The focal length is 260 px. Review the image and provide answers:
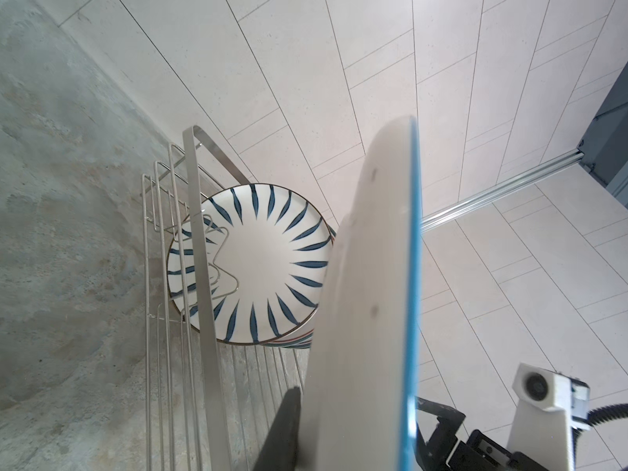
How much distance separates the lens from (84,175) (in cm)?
28.0

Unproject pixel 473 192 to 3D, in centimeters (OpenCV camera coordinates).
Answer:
(52.7, -12.7, 87.7)

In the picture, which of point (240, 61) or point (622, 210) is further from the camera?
point (622, 210)

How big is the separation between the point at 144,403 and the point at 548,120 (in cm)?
100.4

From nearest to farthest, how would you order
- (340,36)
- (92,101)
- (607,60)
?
(92,101)
(340,36)
(607,60)

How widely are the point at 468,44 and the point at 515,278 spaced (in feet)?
1.928

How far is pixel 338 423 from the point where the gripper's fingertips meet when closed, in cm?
3.8

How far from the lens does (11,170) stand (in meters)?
0.217

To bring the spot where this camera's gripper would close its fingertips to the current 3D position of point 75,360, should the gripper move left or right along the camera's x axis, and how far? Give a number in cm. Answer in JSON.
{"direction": "left", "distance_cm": 18.5}

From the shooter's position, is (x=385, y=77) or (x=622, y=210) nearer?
(x=385, y=77)

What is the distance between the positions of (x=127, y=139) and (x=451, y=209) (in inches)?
35.10

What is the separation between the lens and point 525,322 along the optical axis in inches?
27.42

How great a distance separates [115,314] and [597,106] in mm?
1119

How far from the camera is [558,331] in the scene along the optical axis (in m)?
0.664

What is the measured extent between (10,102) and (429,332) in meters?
0.892

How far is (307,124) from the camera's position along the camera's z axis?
560 mm

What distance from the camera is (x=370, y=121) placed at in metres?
0.589

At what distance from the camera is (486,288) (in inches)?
30.24

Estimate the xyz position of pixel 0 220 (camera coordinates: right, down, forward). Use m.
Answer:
(-0.234, -0.011, 0.195)

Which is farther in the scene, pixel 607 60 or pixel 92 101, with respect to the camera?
pixel 607 60

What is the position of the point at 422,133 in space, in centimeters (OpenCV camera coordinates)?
(26.1, -22.7, 64.7)

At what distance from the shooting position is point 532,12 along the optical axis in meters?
0.504

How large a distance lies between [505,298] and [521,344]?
0.117 m

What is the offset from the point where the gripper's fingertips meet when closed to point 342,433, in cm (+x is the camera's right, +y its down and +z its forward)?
(0.8, -1.6, -3.6)

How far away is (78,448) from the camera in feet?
0.580

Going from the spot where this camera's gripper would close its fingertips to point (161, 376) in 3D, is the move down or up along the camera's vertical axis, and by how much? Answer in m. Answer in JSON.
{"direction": "down", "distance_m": 0.079}

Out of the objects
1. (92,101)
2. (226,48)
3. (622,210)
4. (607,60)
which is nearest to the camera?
(92,101)
